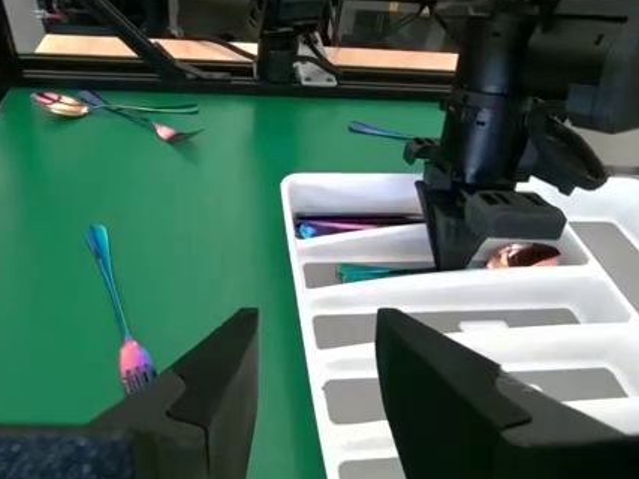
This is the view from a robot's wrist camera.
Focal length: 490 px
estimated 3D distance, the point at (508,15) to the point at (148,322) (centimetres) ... 33.3
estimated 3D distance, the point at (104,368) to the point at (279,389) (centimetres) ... 12.7
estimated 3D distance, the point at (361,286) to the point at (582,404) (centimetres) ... 17.0
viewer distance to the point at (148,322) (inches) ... 14.5
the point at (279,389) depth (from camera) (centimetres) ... 34.6
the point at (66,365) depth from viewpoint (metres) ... 0.331
